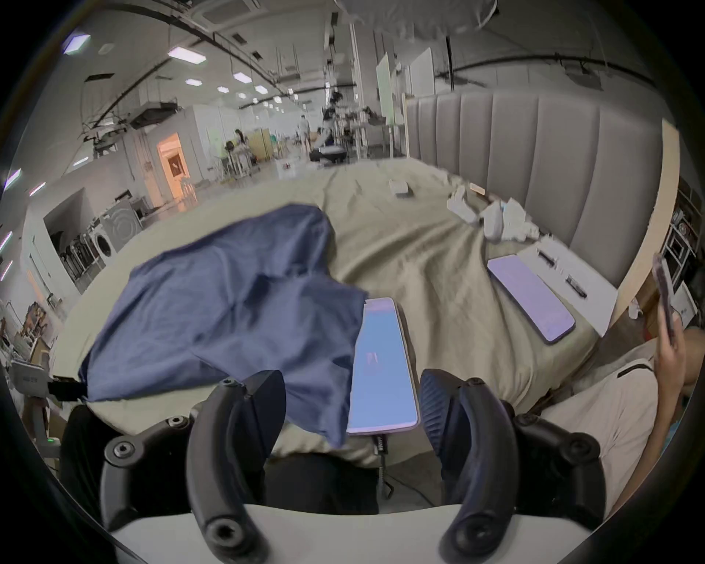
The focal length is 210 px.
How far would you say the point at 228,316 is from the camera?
0.26 meters

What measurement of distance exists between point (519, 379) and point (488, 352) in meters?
0.05

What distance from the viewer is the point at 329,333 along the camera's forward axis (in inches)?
8.75

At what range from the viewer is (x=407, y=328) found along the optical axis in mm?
224

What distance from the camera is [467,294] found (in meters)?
0.25

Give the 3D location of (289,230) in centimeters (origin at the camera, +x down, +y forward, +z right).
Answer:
(-10.7, 41.2, -13.2)

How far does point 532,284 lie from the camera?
9.02 inches

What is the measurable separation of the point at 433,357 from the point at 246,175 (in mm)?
6130

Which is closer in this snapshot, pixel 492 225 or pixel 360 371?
pixel 360 371

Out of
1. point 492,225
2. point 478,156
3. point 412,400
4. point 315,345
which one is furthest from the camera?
point 478,156

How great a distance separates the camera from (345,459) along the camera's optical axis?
0.458 feet

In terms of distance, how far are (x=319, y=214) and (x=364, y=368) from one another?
13.92 inches

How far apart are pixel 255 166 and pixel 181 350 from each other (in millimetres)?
6998

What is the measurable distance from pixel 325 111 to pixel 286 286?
423.2 centimetres

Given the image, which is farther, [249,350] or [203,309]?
[203,309]

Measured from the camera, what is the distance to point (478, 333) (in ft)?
0.66

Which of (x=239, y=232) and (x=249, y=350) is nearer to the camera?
(x=249, y=350)

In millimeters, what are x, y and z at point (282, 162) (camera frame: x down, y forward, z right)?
(-3370, 5024, -1982)

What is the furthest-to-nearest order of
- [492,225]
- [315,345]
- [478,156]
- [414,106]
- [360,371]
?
1. [414,106]
2. [478,156]
3. [492,225]
4. [315,345]
5. [360,371]

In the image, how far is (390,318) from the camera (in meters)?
0.23

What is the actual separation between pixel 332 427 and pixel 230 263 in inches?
13.91

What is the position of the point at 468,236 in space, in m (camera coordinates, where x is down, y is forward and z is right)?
(-0.086, 0.351, 0.219)

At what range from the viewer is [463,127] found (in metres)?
0.50
